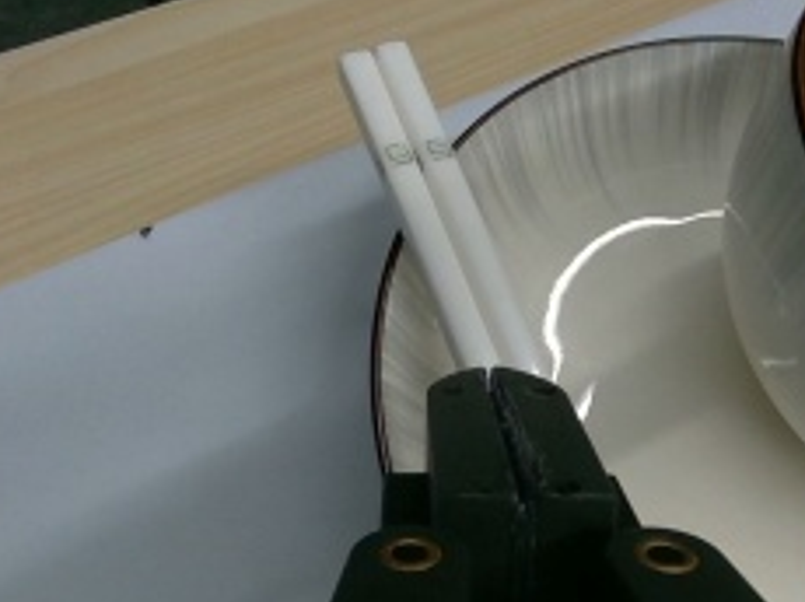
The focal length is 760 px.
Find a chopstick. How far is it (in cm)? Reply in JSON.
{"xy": [488, 334], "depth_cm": 12.1}
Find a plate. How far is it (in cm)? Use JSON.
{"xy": [596, 159], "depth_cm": 17.6}
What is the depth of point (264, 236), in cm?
17.8
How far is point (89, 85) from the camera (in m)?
0.222
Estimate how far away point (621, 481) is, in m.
0.151
